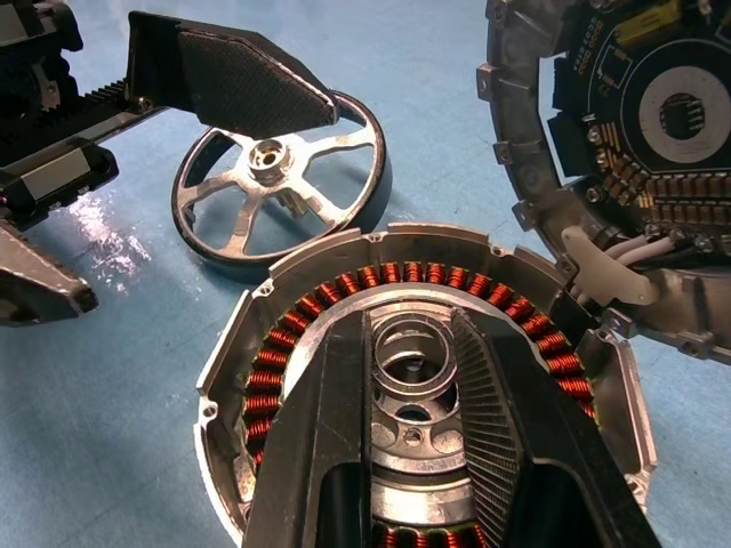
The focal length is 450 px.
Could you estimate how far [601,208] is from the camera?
0.102 metres

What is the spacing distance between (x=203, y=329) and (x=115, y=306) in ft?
0.122

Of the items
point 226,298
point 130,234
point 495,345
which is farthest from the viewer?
point 130,234

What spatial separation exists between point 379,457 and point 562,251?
0.223 ft

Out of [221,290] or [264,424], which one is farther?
[221,290]

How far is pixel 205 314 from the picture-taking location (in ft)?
0.520

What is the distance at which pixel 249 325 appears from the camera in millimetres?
117

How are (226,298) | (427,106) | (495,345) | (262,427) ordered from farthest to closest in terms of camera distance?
1. (427,106)
2. (226,298)
3. (262,427)
4. (495,345)

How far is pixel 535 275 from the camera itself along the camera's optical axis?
124 millimetres

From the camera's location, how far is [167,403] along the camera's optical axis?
136 mm

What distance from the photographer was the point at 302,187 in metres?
0.167

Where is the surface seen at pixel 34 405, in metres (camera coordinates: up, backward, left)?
(-0.041, -0.139, 0.101)

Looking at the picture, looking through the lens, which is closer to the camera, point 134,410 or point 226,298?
point 134,410

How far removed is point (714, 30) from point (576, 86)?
0.091 feet

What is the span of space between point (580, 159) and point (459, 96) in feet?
0.547

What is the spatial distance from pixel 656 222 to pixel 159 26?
0.457 ft

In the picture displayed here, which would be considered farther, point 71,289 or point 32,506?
point 32,506

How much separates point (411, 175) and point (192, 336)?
0.116 meters

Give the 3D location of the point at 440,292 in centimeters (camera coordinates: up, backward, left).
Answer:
(-0.5, -12.6, -2.2)

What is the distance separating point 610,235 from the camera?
0.329ft

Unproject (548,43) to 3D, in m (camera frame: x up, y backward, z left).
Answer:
(0.047, -0.092, -0.039)

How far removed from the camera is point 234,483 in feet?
0.310

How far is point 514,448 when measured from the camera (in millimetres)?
63
